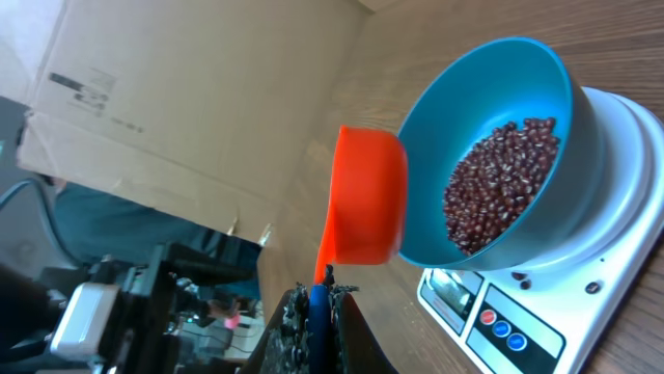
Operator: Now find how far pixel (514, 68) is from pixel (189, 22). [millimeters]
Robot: The distance is about 813 mm.
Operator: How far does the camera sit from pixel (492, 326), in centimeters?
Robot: Around 25.6 cm.
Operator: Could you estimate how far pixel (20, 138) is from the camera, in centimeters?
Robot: Approximately 81.3 cm.
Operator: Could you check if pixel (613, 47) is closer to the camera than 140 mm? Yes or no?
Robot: no
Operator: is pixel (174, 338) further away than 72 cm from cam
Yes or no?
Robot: no
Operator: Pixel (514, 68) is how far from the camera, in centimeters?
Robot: Maybe 24.4 cm.
